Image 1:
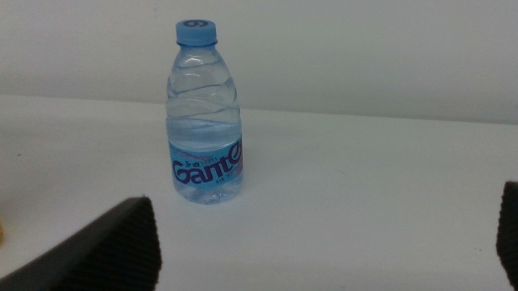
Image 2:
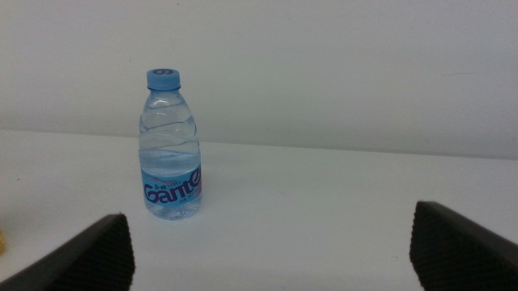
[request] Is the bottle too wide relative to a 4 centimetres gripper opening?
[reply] yes
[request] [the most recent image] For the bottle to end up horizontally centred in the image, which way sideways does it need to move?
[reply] right
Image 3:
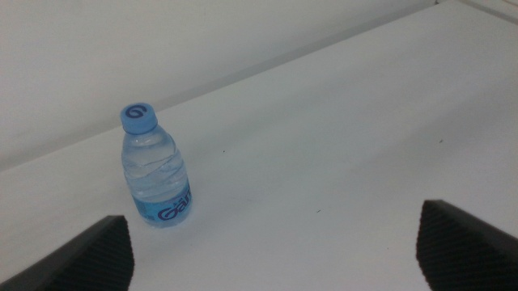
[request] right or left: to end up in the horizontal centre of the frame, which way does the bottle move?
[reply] right
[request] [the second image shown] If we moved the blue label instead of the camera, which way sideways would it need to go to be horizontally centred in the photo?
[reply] right
